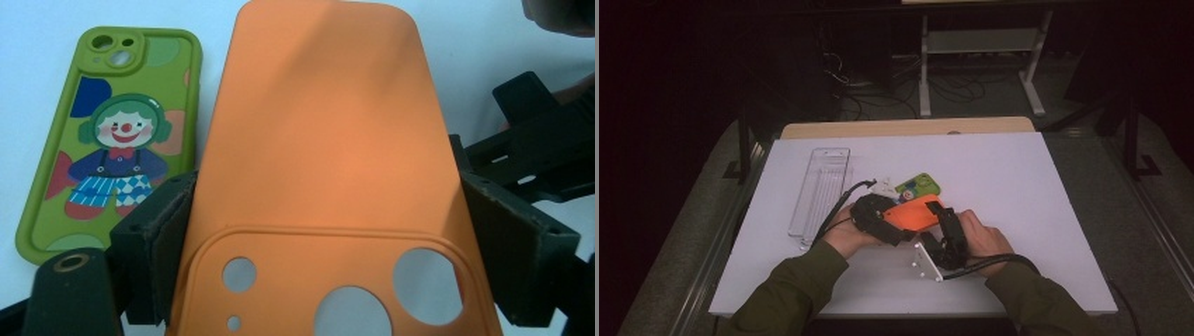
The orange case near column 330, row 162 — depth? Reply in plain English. Approximately 81 mm.
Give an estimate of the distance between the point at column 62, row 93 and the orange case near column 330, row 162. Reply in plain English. I'd say 175 mm.
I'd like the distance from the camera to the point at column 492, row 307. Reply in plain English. I'd say 67 mm.
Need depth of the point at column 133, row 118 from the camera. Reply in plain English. Its depth is about 173 mm.
